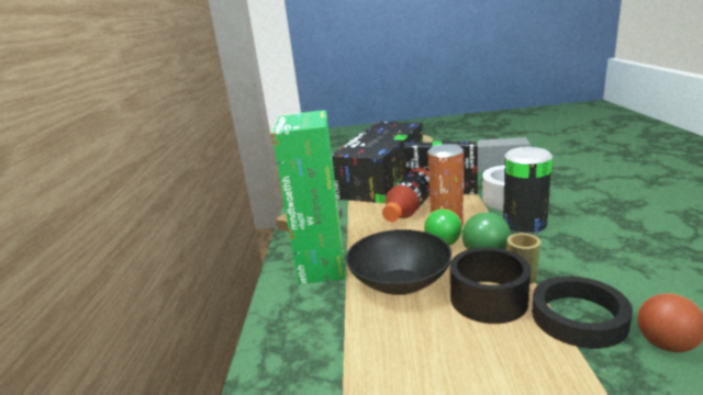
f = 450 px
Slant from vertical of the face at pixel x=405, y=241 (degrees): 36
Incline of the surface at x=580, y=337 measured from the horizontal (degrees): 90
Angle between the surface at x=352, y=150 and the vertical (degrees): 90
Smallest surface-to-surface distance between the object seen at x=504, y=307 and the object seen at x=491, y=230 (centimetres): 2.4
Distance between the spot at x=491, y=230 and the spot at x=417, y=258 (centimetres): 10.7
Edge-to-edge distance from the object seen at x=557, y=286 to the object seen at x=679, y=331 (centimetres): 0.5
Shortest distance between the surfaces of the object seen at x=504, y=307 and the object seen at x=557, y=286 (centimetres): 0.4
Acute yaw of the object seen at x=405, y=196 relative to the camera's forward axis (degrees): 31
